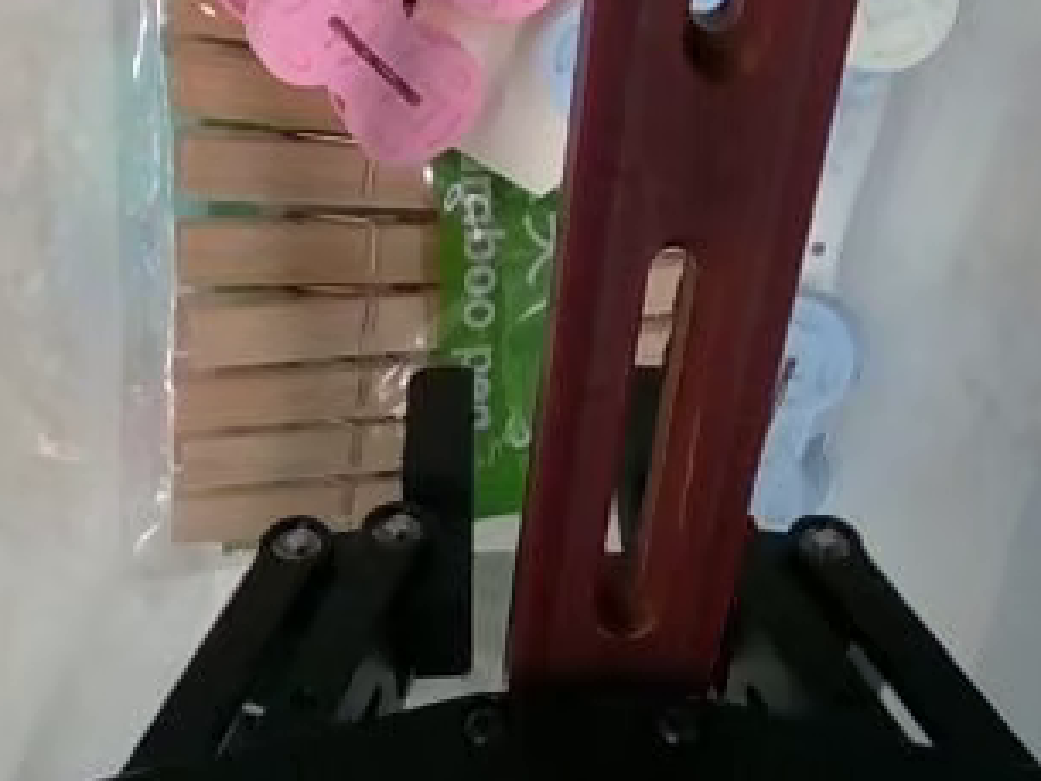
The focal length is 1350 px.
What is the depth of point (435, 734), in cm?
12.2
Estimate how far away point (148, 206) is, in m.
0.243
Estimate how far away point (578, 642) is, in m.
0.132
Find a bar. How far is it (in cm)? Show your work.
Position in the image: (684, 134)
Endpoints: (585, 52), (839, 83)
Size in the image = √((839 − 585)² + (83 − 52)²) = 256 px
Real size ≈ 2.0 cm
Depth = focal length × real size ÷ size in the image = 1350 × 2.0 ÷ 256 = 10.5 cm
